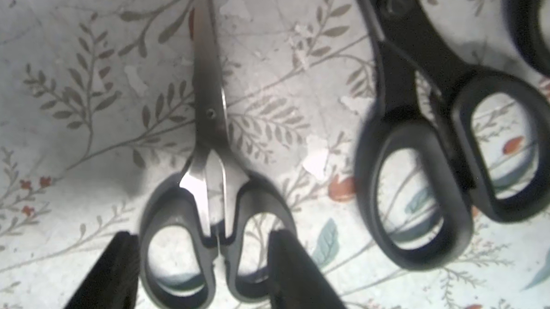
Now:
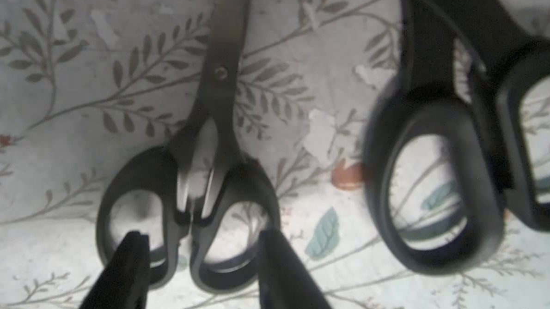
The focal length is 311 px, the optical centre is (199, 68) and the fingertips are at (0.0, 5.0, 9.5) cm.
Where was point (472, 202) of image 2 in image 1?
[445, 203]
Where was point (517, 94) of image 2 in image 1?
[468, 111]
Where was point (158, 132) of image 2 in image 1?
[179, 164]
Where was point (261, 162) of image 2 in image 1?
[268, 183]
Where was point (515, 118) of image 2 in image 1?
[468, 130]
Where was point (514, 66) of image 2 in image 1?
[462, 89]
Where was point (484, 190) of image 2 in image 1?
[452, 191]
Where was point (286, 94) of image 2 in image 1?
[286, 124]
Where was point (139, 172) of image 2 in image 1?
[163, 200]
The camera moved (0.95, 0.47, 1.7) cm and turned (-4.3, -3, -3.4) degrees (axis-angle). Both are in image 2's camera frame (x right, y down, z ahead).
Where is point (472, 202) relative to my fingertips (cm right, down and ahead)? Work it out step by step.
Same point in image 1: (445, 203)
Lens distortion: small
With the camera's turn undone = (445, 203) rotated by (4.3, 3, 3.4) degrees = (456, 196)
Parallax in x = 456 − 472 = -16 px
Pixels from centre = 456 − 199 = 257 px
Depth = (focal length × move right − pixels from centre × move ahead) ÷ parallax = (311 × 0.95 − 257 × 1.7) ÷ (-16) = (295.45 − 436.9) ÷ (-16) = -141.45 ÷ (-16) = 8.8 cm
Right of the camera ≈ 7.7 cm
Down from the camera ≈ 3.6 cm
From the fingertips = (right, down, depth) − fingertips = (7.7, 3.6, 8.8) − (0.0, 5.0, 9.5) = (7.7, -1.4, -0.7) cm
Would closing now pinch that exact spot? no
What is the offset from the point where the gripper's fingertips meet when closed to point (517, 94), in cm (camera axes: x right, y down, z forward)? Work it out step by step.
Same point in image 1: (468, 111)
Lens distortion: small
With the camera's turn undone = (468, 111) rotated by (4.3, 3, 3.4) degrees = (492, 106)
Parallax in x = 492 − 517 = -25 px
Pixels from centre = 492 − 199 = 293 px
Depth = (focal length × move right − pixels from centre × move ahead) ÷ parallax = (311 × 0.95 − 293 × 1.7) ÷ (-25) = (295.45 − 498.1) ÷ (-25) = -202.65 ÷ (-25) = 8.1 cm
Right of the camera = (x − centre x) × depth ÷ focal length = (517 − 199) × 8.1 ÷ 311 = 8.3 cm
Down from the camera = (y − centre y) × depth ÷ focal length = (94 − 68) × 8.1 ÷ 311 = 0.7 cm
From the fingertips = (right, down, depth) − fingertips = (8.3, 0.7, 8.1) − (0.0, 5.0, 9.5) = (8.3, -4.3, -1.4) cm
Would closing now pinch that exact spot? no
